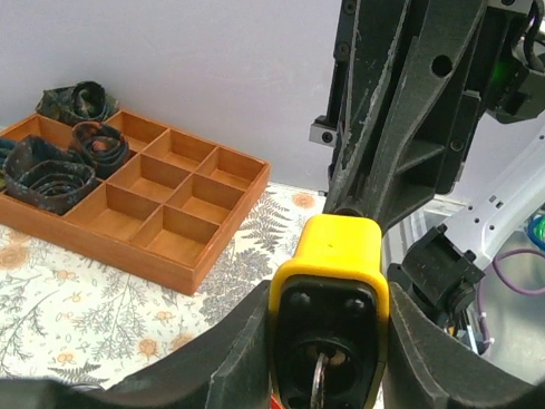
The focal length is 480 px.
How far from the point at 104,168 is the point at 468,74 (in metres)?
0.570

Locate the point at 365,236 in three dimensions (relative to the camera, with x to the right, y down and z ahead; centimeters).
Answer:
(2.5, 0.9, 12.7)

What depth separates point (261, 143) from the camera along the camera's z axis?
0.844 metres

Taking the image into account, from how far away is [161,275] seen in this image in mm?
601

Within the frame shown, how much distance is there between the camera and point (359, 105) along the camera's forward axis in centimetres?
18.3

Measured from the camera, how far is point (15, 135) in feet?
2.334

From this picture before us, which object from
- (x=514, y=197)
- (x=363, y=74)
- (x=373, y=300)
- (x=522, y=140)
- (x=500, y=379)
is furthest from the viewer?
(x=522, y=140)

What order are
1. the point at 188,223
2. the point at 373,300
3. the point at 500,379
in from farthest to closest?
the point at 188,223, the point at 373,300, the point at 500,379

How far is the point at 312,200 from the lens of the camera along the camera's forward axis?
793mm

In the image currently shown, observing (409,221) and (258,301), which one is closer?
(258,301)

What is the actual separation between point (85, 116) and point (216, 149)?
192mm

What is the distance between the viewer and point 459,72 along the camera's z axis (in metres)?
0.195

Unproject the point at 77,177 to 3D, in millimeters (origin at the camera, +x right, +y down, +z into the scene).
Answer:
(-245, -33, 650)

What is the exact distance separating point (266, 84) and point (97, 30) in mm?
257

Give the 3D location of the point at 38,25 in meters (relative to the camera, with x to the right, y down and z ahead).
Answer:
(-0.337, -0.261, 0.759)

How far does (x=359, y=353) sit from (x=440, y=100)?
0.433 ft

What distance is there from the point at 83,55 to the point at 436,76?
0.716 metres

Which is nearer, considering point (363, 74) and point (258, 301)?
point (258, 301)

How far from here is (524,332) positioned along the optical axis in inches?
25.17

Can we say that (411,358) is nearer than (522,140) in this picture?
Yes

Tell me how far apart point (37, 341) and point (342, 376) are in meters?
0.502

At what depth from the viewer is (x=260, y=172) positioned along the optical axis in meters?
0.744

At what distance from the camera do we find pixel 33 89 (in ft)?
2.711
